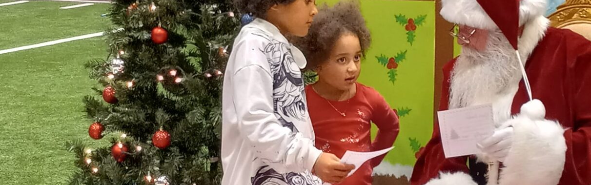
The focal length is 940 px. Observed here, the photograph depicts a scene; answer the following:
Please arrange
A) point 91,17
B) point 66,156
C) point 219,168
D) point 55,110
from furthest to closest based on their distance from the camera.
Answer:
1. point 91,17
2. point 55,110
3. point 66,156
4. point 219,168

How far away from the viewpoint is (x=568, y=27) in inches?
115

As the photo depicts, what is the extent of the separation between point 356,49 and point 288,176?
56cm

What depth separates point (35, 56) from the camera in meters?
8.42

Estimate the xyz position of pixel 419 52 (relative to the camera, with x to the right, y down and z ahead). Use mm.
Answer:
(500, -160, 3751)

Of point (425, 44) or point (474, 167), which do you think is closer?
point (474, 167)

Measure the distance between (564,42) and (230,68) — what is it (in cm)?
95

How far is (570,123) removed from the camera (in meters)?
2.61

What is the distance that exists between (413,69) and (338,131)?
37.0 inches

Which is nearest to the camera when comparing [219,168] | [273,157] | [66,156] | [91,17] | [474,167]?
[273,157]

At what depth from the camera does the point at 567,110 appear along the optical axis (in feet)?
8.56

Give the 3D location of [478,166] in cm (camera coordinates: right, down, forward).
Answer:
(55, 22, 278)

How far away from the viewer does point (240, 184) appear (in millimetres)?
2491

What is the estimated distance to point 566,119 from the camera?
2600 mm

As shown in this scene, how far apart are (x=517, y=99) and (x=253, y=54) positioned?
2.54 ft

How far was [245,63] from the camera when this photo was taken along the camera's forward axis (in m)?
2.41

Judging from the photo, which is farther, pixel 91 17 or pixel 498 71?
pixel 91 17

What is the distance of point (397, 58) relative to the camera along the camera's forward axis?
3815 millimetres

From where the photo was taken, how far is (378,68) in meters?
3.87

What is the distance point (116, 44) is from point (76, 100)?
137 inches

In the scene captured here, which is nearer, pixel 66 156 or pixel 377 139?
pixel 377 139

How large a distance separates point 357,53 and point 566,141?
0.72 meters

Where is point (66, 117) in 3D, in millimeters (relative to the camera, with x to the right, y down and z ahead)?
(-1475, 160, 6147)
